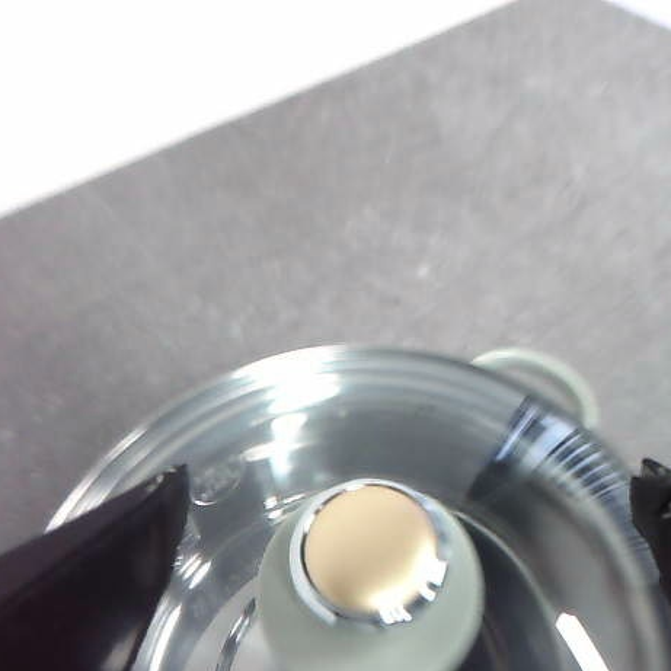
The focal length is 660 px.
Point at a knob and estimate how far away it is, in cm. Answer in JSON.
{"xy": [370, 584], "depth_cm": 18.8}
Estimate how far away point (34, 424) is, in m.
0.433
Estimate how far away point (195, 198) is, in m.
0.585
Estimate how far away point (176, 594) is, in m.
0.293
